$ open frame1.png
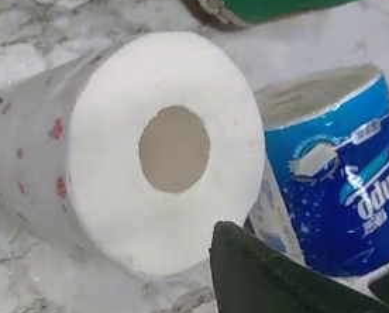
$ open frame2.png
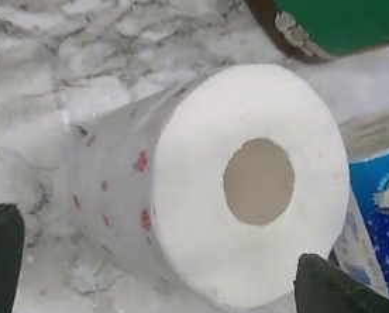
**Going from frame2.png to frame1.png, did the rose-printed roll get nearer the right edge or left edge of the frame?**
left edge

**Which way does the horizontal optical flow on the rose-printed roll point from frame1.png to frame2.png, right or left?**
right

